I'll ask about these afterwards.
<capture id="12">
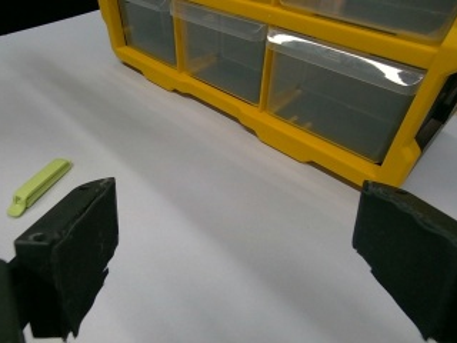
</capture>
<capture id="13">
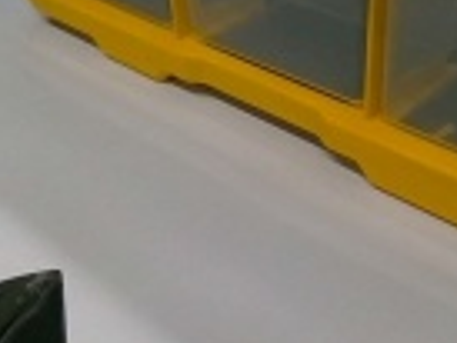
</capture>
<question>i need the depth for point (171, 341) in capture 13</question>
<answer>24.9 centimetres</answer>
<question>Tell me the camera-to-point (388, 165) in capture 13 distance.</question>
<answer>29.8 centimetres</answer>
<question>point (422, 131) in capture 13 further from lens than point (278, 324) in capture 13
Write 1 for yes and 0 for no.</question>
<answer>1</answer>
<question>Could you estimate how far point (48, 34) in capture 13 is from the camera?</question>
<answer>45.7 centimetres</answer>
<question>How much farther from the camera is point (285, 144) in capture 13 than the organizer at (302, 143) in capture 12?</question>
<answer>6.1 centimetres</answer>
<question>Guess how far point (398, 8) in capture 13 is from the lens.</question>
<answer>27.7 centimetres</answer>
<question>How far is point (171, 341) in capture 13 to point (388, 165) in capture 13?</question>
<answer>11.6 centimetres</answer>
